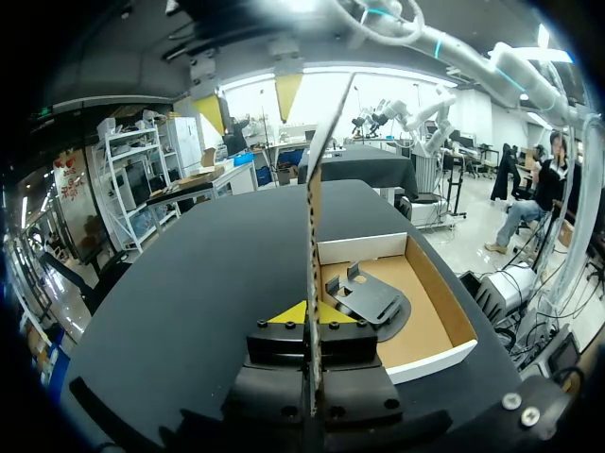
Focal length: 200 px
the spot at column 274, row 242 distance to camera (m)	0.4
which farther the spot at column 147, row 193 vs the spot at column 174, row 313	spot at column 147, row 193
the spot at column 429, row 146 camera distance (m)	1.5
the spot at column 193, row 143 depth from viewpoint (m)	3.2
